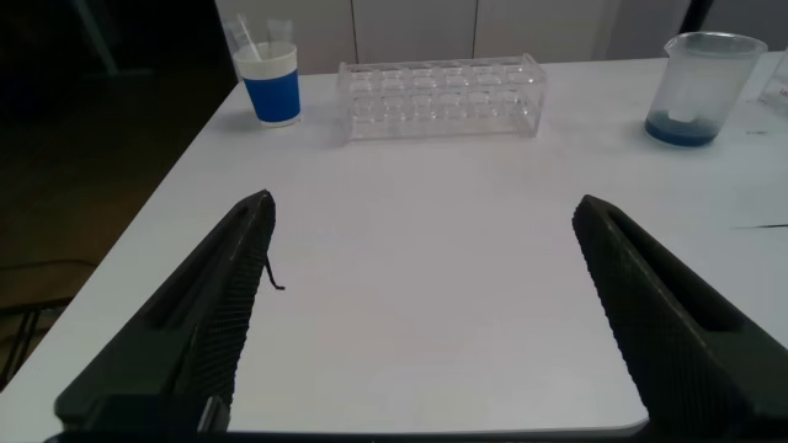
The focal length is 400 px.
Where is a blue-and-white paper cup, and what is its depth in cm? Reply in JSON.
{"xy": [269, 74], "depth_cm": 48.3}
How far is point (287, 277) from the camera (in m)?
0.33
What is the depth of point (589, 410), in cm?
23.9
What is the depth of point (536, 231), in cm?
35.7
